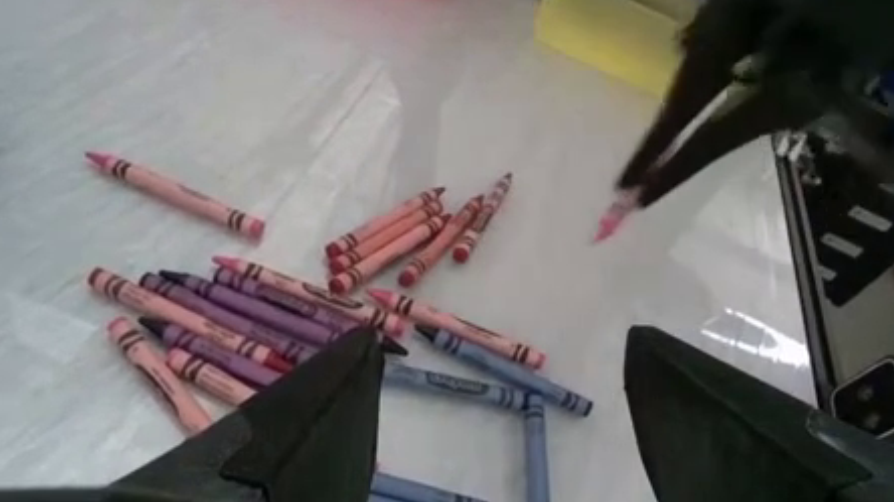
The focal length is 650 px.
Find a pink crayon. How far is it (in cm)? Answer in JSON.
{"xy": [135, 176], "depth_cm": 31.6}
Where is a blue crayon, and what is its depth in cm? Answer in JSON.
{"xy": [448, 341], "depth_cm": 30.8}
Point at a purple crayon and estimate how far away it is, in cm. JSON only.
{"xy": [272, 339], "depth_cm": 27.4}
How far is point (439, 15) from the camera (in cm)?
57.8
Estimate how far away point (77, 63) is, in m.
0.368
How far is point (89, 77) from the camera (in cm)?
36.3
